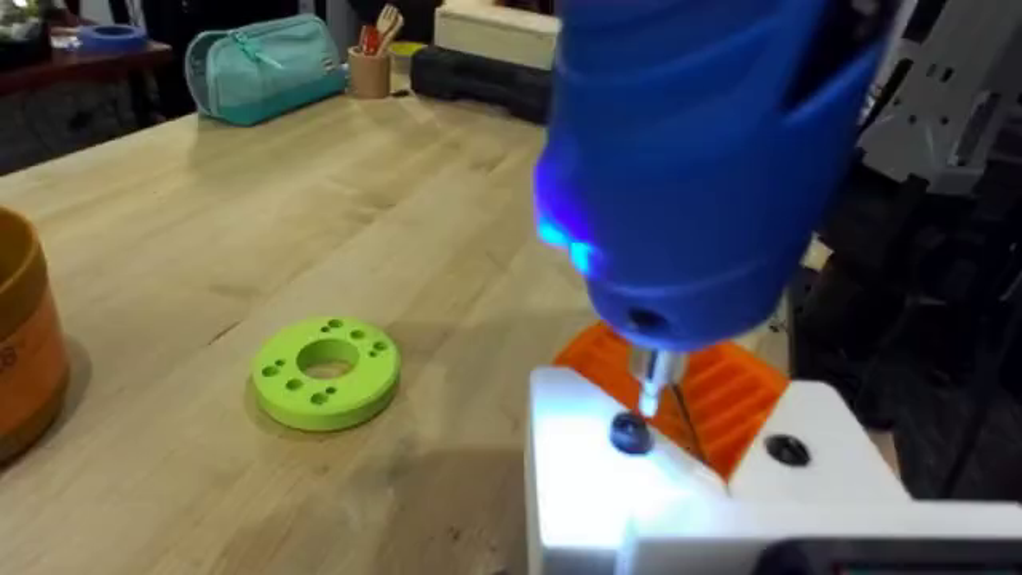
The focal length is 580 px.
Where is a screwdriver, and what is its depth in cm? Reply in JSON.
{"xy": [701, 144], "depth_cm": 9.4}
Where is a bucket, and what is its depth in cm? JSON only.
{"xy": [24, 360], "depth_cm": 28.8}
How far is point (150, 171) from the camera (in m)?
0.57
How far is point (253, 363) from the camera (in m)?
0.35
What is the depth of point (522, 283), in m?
0.49
